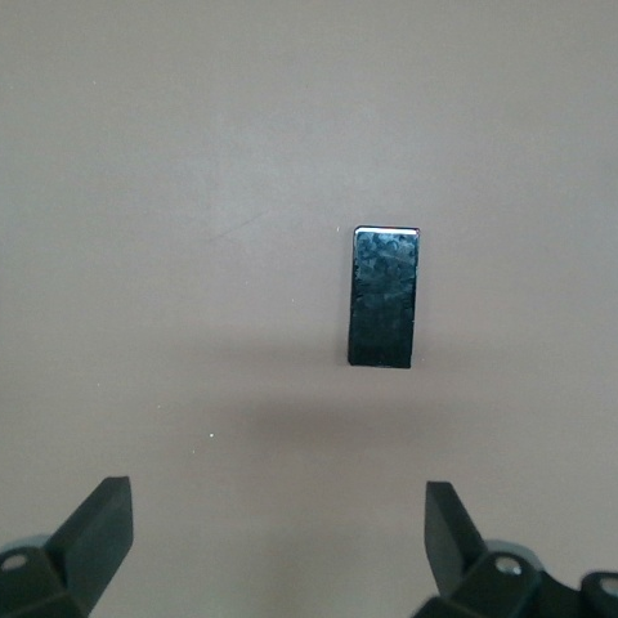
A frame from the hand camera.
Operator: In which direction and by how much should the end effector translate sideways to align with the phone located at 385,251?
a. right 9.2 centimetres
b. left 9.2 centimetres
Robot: a.
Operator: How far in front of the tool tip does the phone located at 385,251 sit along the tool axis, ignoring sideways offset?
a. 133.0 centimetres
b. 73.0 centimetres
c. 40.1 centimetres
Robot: c.
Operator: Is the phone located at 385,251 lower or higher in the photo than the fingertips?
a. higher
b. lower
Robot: a.
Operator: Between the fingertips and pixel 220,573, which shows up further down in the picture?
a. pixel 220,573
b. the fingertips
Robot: a.
